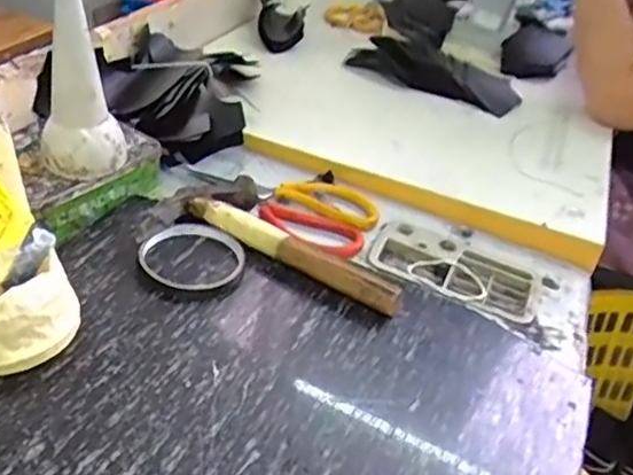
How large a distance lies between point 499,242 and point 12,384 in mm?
459

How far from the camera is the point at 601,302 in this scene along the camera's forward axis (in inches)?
40.52

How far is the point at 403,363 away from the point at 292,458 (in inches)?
4.69

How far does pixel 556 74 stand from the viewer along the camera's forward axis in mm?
1211

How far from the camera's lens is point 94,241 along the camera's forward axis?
0.527m

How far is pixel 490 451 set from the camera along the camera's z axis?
421 millimetres

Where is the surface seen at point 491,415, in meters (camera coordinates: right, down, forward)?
(0.117, 0.119, 0.450)

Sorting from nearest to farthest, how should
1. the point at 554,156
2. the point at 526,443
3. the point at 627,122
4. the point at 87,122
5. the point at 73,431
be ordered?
1. the point at 73,431
2. the point at 526,443
3. the point at 87,122
4. the point at 554,156
5. the point at 627,122

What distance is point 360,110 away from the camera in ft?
3.170

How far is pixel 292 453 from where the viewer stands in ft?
1.291

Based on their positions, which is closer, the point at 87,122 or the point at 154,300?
the point at 154,300

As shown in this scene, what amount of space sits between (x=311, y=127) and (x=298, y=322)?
2.046 ft

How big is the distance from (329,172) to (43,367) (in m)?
0.376

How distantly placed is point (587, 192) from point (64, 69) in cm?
58.2

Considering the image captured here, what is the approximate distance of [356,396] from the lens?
1.434ft

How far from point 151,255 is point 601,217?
527mm

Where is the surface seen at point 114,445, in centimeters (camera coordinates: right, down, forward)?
(-11.6, 11.9, 37.6)

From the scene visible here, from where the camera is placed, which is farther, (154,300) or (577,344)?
(577,344)

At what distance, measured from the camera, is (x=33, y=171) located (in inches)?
21.30

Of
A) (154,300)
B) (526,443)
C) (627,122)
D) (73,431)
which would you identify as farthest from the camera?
(627,122)

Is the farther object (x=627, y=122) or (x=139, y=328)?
(x=627, y=122)

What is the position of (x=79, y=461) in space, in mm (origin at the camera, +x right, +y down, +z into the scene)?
(-131, 124, 364)

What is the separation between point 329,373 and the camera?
45.2 cm
